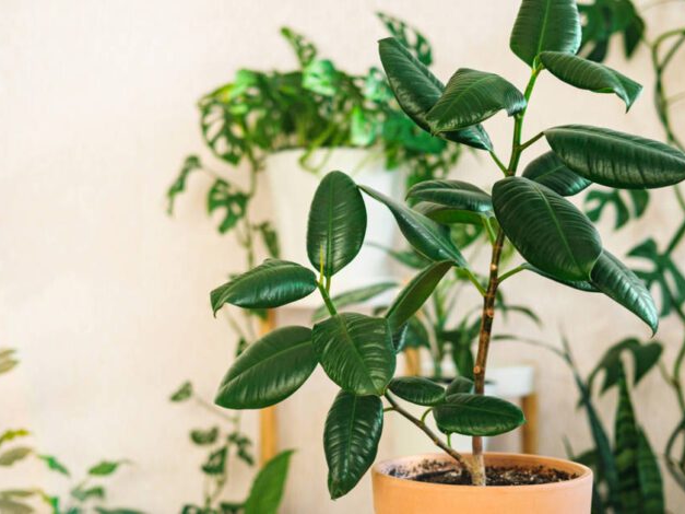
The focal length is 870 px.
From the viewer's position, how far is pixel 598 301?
5.78ft

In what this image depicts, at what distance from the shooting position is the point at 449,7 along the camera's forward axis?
1888 mm

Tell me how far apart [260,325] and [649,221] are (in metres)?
0.83

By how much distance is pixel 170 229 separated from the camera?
1939mm

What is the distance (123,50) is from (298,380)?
1416 mm

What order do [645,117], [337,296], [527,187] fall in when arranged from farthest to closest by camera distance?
1. [645,117]
2. [337,296]
3. [527,187]

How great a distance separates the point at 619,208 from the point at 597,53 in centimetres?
31

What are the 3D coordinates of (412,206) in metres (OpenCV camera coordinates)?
(0.08, -0.06, 1.00)

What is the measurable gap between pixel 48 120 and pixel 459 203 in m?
1.38

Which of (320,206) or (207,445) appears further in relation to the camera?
(207,445)

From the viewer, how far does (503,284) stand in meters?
1.86

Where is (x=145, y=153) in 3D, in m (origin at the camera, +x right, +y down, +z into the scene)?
(-0.44, -0.23, 1.94)

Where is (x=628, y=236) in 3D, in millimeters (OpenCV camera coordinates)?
(573, -40, 1750)

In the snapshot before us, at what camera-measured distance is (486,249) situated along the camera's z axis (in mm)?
1861

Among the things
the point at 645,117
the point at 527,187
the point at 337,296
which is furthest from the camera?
the point at 645,117

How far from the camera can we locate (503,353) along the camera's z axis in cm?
184

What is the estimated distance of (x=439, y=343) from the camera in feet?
4.98

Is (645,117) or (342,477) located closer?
(342,477)

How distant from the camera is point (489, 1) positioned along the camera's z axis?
186cm

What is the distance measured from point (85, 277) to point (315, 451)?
0.64 meters

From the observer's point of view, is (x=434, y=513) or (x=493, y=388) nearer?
(x=434, y=513)

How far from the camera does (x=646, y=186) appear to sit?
67cm

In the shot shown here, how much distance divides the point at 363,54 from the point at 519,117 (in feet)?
4.07
